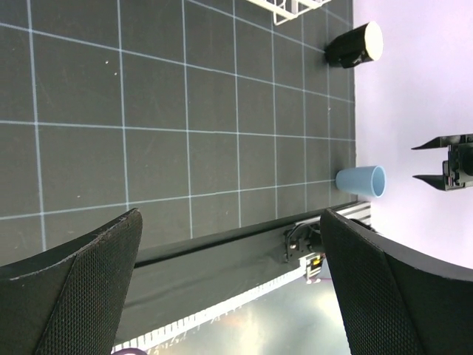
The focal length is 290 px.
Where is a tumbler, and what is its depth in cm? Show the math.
Pixel: (361, 181)
Opposite edges: (360, 166), (360, 195)
Span in the image = 195 - 166 = 29 px
True span: about 7.3 cm
Distance = focal length * true span / span in the image = 290 * 7.3 / 29 = 73.0 cm
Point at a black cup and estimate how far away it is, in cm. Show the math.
Pixel: (353, 46)
Opposite edges: (347, 31), (360, 64)
Span in the image = sqrt((360 - 347)^2 + (64 - 31)^2) = 35 px
True span: about 8.5 cm
Distance = focal length * true span / span in the image = 290 * 8.5 / 35 = 70.4 cm
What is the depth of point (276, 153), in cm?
62.1
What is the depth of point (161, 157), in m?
0.450
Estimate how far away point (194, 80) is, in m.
0.486
